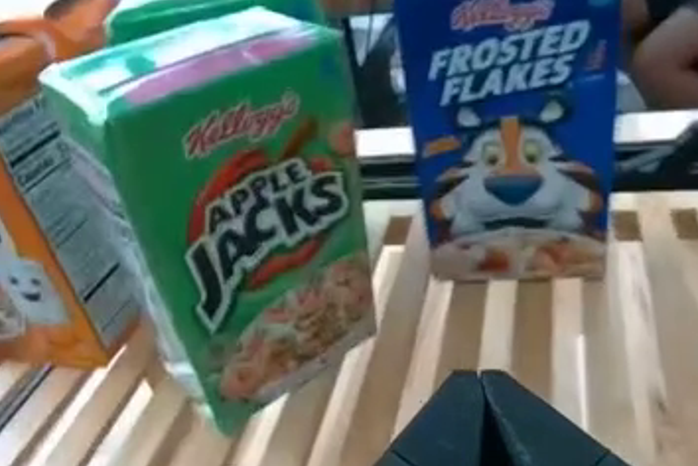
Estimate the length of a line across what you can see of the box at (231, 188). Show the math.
Physical span ~ 12.6 cm
Opposite edges: (179, 29), (298, 387)
Span in the image = sqrt((298 - 179)**2 + (387 - 29)**2) = 377 px
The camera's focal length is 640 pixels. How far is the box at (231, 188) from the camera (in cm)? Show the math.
Depth = focal length * physical span / span in the image = 640 * 12.6 / 377 = 21.4 cm
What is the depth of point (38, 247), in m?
0.225
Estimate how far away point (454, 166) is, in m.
0.241
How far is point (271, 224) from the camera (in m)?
0.201
